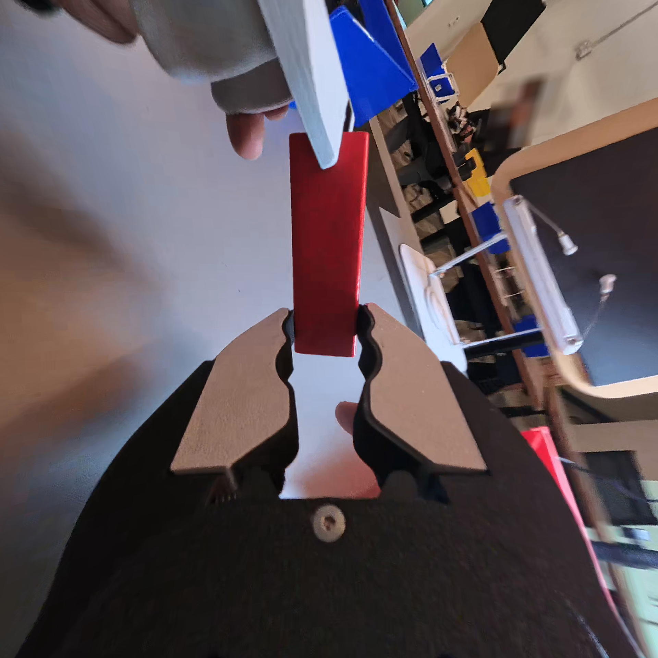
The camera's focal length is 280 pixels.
Query: how far away is point [203, 138] from the camera in this shot
Result: 20.1 centimetres
Query: how far away is point [477, 71] from the camera in this shot
Result: 155.0 centimetres
Query: how far away is point [504, 330] from the camera in this shot
Result: 138.1 centimetres
Query: how far away is point [210, 592] from the camera in this shot
Result: 4.2 centimetres
Query: how far away is point [181, 23] from the camera in this shot
Result: 8.1 centimetres
